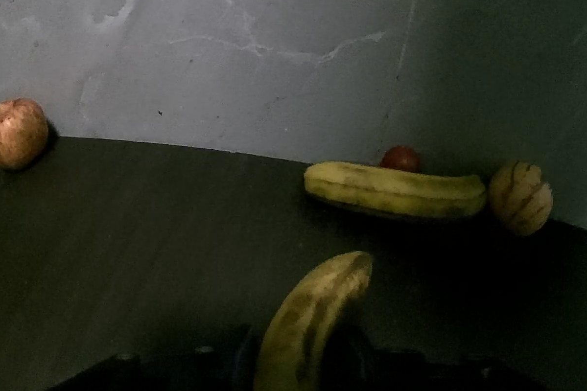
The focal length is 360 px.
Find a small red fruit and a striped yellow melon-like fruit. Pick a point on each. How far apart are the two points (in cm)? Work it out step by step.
Small red fruit: pixel (398, 159), depth ≈ 24.0 cm
Striped yellow melon-like fruit: pixel (520, 197), depth ≈ 20.9 cm
Gap in the image plane ≈ 8.4 cm
Depth gap = 24.0 - 20.9 = 3.1 cm
Straight-line distance = √(gap in the image plane² + depth gap²) = √(8.4² + 3.1²) = 9.0 cm
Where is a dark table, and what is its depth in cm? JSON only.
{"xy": [99, 250], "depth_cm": 19.9}
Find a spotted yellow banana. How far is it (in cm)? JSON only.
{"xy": [305, 339], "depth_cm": 14.2}
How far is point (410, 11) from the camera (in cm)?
17.7
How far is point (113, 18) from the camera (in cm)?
19.6
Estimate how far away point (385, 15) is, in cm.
18.3
